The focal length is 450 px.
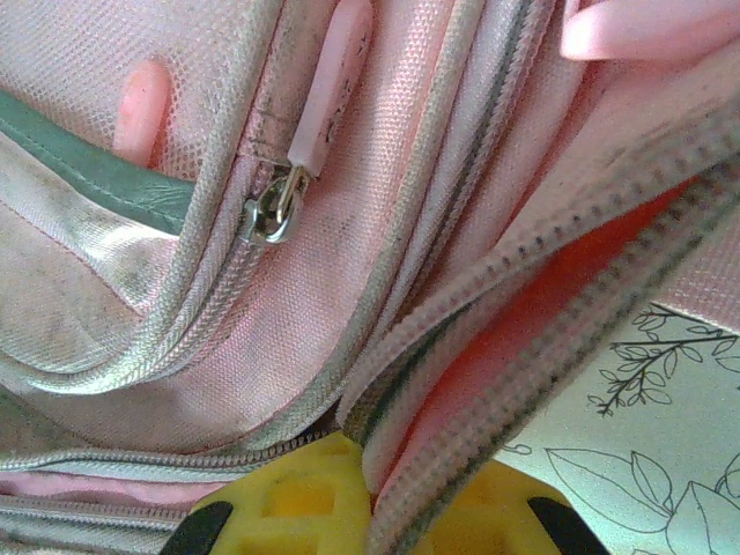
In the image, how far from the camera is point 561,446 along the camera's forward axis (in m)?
0.102

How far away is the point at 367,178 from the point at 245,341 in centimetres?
4.1

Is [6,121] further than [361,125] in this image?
Yes

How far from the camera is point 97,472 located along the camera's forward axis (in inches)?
4.23

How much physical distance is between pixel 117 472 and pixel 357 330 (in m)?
0.073

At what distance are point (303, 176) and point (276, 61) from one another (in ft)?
0.060

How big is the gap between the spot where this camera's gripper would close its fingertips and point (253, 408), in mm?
27

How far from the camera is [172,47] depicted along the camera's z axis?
0.085 meters

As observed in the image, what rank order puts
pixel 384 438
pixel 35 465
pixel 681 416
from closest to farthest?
pixel 384 438 → pixel 681 416 → pixel 35 465

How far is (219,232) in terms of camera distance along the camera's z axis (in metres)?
0.078

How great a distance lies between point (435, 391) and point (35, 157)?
104 mm

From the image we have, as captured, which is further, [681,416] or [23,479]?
[23,479]

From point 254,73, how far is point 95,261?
0.057 metres

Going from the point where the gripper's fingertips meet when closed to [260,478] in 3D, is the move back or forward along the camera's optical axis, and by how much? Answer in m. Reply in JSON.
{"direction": "back", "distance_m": 0.023}

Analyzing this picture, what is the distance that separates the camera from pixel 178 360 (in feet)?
0.293

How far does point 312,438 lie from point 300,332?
0.025 meters

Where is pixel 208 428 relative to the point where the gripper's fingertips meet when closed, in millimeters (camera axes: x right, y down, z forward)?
(-37, -2, 6)

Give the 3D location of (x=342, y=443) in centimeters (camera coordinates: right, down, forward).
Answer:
(-0.6, 3.0, 8.1)

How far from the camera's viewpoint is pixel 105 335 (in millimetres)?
96

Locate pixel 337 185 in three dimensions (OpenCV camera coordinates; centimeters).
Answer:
(-0.6, -1.6, 8.1)

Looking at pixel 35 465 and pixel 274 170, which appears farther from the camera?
pixel 35 465

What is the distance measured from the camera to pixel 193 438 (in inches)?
3.99

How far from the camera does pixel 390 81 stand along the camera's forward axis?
2.87 inches

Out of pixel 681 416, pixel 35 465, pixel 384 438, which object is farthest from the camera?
pixel 35 465

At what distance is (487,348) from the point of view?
0.058 meters

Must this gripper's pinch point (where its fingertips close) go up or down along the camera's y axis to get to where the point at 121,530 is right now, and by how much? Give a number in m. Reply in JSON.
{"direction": "down", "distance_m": 0.025}

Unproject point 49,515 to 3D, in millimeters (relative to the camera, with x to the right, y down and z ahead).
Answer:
(-81, 60, 112)
